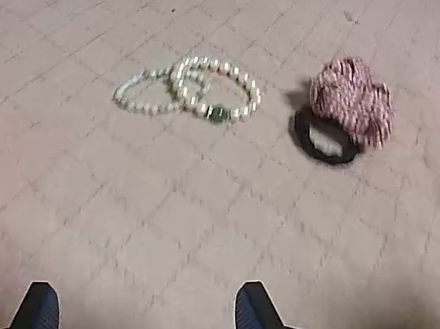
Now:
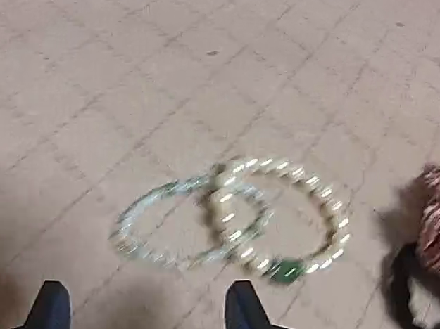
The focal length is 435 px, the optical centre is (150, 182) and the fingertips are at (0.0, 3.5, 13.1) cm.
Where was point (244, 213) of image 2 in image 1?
[192, 87]
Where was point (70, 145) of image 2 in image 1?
[85, 56]
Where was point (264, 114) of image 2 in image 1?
[206, 40]
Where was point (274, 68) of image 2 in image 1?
[213, 17]
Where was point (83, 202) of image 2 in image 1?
[95, 82]
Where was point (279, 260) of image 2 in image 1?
[212, 107]
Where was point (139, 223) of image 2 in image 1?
[128, 91]
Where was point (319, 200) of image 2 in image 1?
[241, 81]
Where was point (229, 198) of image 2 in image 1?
[182, 78]
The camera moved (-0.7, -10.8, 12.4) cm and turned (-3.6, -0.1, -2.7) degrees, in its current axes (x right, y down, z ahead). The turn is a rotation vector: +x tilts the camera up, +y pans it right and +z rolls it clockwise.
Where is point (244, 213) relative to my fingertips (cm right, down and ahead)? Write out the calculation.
Match in image 1: (192, 87)
Lens distortion: small
Without the rotation = (192, 87) rotated by (3.6, 0.1, 2.7) degrees = (199, 60)
Disparity in y = 60 − 213 = -153 px
Pixels from centre = 60 − 182 = -122 px
Depth = (focal length × move down − pixels from centre × move ahead) ÷ disparity = (435 × (-10.8) − (-122) × 12.4) ÷ (-153) = (-4698 − (-1512.8)) ÷ (-153) = -3185.2 ÷ (-153) = 20.8 cm
Right of the camera = (x − centre x) × depth ÷ focal length = (244 − 150) × 20.8 ÷ 435 = 4.5 cm
Down from the camera = (y − centre y) × depth ÷ focal length = (213 − 182) × 20.8 ÷ 435 = 1.5 cm
Offset = (right, down, depth) − fingertips = (4.5, 1.5, 20.8) − (0.0, 3.5, 13.1) = (4.5, -2.0, 7.7) cm
Between the fingers? no
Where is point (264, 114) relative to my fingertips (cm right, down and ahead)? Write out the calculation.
Match in image 1: (206, 40)
Lens distortion: too large to triangulate
Depth by eye ≈ 23.5 cm
Right of the camera ≈ 6.4 cm
Down from the camera ≈ -3.8 cm
Offset = (right, down, depth) − fingertips = (6.4, -3.8, 23.5) − (0.0, 3.5, 13.1) = (6.4, -7.3, 10.4) cm
Between the fingers? no
